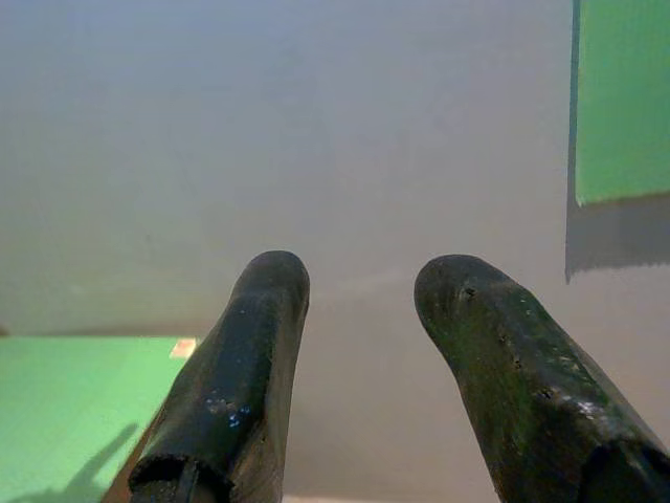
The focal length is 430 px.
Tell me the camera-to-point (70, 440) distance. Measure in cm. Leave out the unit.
40
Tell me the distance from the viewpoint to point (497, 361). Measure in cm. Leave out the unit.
7
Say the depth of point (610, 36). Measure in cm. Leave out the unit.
24
